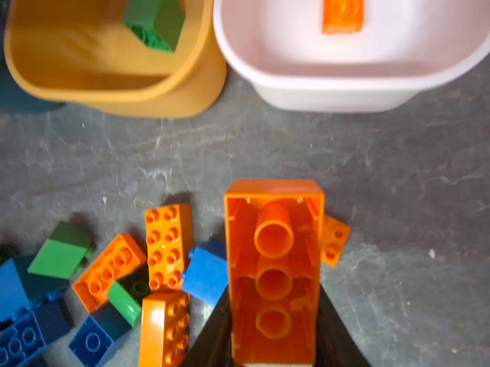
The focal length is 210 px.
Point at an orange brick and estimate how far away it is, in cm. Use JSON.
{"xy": [123, 257], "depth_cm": 18.8}
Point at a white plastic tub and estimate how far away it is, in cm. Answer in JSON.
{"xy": [421, 41], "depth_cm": 16.7}
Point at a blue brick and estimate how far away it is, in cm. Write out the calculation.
Location: (100, 337)
Edge pixels: (82, 323), (116, 351)
Size in the image = √((116 − 82)² + (351 − 323)²) = 44 px
True size ≈ 3.5 cm
Distance = focal length × true size ÷ size in the image = 210 × 3.5 ÷ 44 = 16.7 cm
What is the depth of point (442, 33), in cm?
14.7
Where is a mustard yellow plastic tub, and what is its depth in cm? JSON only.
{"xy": [76, 57], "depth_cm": 19.6}
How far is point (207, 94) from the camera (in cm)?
16.9
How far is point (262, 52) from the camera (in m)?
0.186
